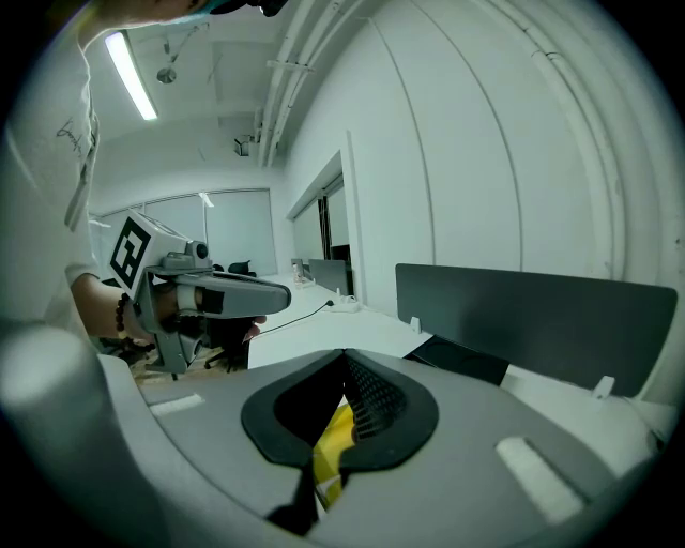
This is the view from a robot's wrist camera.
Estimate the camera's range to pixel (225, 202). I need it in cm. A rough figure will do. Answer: 237 cm
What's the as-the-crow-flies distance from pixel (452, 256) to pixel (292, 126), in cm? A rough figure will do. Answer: 297 cm
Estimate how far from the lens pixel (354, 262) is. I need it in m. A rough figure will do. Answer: 1.01 m
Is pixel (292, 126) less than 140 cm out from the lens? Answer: no
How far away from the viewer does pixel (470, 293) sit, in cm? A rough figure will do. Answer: 36 cm
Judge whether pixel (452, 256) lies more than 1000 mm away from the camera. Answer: no
